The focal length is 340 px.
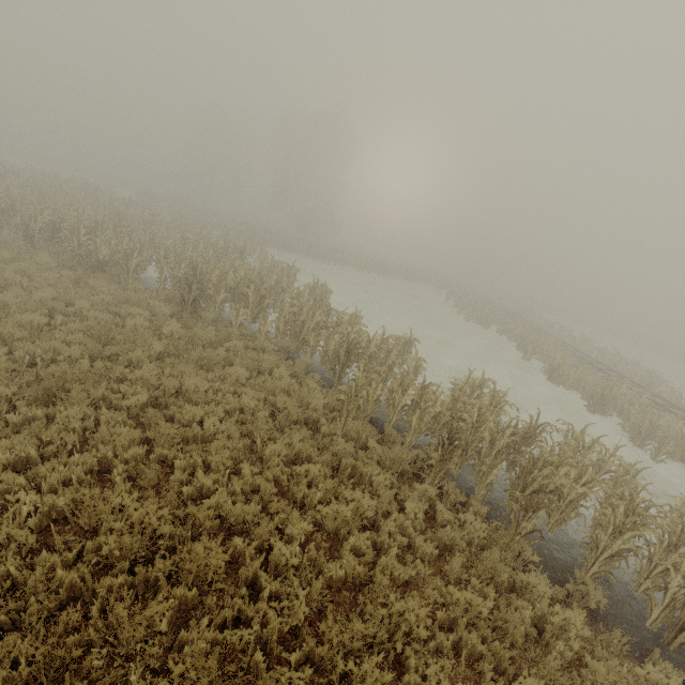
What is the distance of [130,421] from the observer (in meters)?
6.72

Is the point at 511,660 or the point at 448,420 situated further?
the point at 448,420

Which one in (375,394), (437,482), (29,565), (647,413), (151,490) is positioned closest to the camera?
(29,565)

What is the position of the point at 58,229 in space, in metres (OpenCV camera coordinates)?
(-12.36, -4.91, 14.90)

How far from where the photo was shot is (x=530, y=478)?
7.24 metres

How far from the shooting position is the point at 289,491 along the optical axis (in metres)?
6.32

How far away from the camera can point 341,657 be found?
13.1ft

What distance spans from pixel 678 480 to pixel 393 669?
14041mm

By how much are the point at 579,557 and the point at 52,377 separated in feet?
36.8

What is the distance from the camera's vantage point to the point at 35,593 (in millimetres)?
3879

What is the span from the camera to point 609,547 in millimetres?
6266

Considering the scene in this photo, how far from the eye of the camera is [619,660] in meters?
4.72

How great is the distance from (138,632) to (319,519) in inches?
111

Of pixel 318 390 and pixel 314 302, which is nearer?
pixel 318 390

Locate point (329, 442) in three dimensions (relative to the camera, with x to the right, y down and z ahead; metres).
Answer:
(-0.29, 2.20, 7.54)

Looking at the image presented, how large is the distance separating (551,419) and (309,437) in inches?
465

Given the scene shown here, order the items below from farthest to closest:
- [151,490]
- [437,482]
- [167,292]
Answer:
[167,292], [437,482], [151,490]

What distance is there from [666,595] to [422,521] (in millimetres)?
4115

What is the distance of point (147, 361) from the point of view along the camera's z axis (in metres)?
8.58

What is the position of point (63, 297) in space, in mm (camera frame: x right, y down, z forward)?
(-8929, -1457, 10969)

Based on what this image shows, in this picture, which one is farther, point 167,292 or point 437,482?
point 167,292
